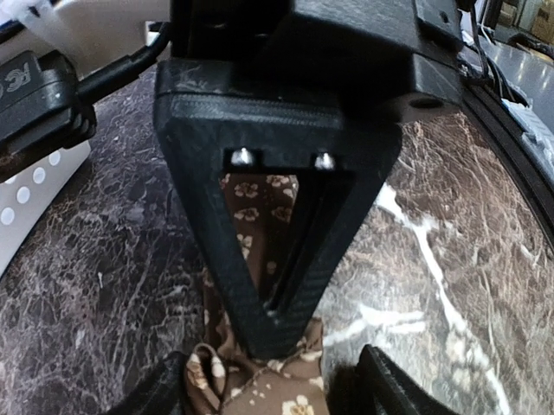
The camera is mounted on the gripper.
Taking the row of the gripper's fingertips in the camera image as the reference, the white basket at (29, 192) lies above it.
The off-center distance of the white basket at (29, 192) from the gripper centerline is 0.132 m left.
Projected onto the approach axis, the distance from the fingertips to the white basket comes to 0.053 m.
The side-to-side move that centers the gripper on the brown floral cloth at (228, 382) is 0.016 m left.
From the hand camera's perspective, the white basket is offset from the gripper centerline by 0.045 m up.
